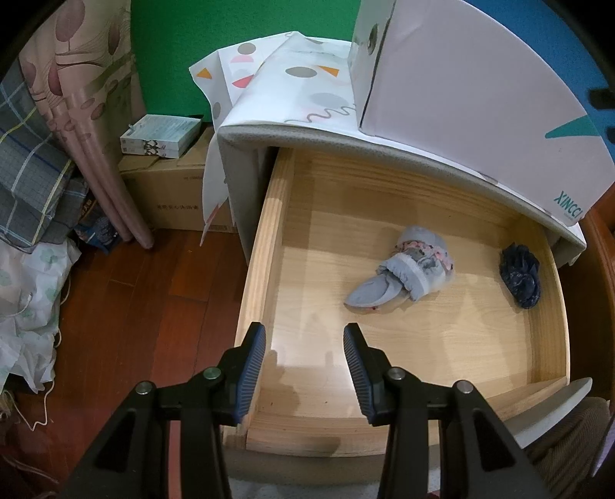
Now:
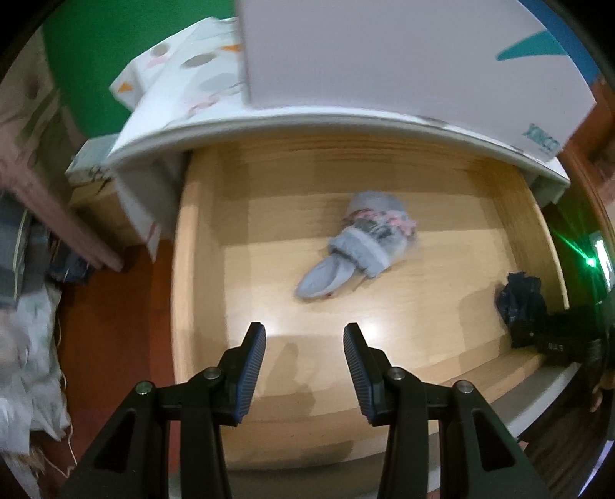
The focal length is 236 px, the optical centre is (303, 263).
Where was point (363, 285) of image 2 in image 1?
[403, 307]
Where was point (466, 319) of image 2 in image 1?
[479, 355]
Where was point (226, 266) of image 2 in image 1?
[283, 265]
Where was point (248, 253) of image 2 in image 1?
[305, 258]
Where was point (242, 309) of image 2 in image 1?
[292, 307]
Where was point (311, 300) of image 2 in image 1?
[356, 311]
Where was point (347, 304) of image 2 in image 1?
[386, 322]
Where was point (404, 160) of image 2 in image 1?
[448, 206]
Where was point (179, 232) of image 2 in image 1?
[262, 219]
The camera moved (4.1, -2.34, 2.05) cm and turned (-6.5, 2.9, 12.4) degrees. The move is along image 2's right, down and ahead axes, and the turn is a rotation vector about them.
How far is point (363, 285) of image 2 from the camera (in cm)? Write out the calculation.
In image 1: (403, 307)
Lens distortion: too large to triangulate
Estimated depth ≈ 22.9 cm
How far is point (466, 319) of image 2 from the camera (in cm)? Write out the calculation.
In image 1: (479, 355)
Lens distortion: too large to triangulate
Estimated depth ≈ 22.1 cm
